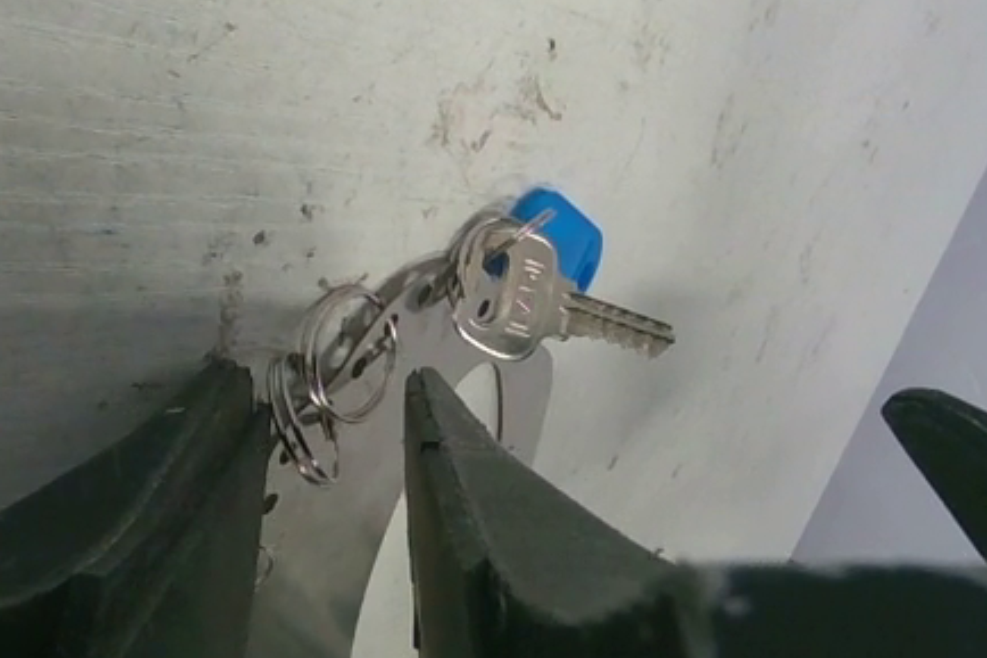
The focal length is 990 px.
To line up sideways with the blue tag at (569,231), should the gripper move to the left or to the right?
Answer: right
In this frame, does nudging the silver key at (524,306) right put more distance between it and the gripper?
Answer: yes
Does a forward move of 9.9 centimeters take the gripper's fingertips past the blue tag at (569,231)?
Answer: yes
